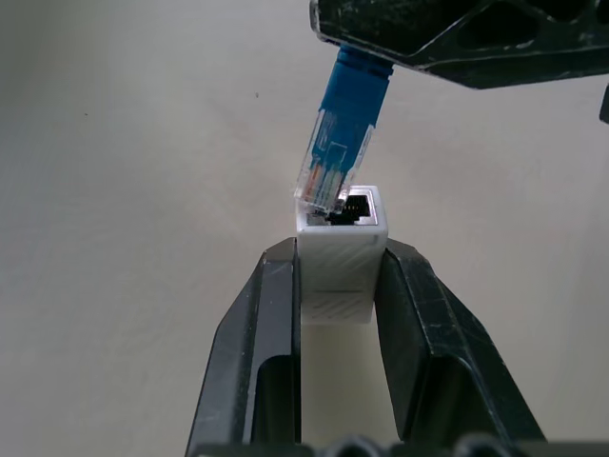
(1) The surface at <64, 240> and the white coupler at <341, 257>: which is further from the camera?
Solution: surface at <64, 240>
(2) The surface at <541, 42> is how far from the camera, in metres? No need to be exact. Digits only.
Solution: 0.06
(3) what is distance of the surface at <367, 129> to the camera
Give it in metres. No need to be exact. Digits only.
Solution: 0.08
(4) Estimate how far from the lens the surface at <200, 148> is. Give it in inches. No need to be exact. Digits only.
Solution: 5
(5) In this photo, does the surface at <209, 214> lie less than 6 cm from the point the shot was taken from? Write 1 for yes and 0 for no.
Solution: 0
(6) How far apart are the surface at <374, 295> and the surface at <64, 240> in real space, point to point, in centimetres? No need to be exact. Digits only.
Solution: 9
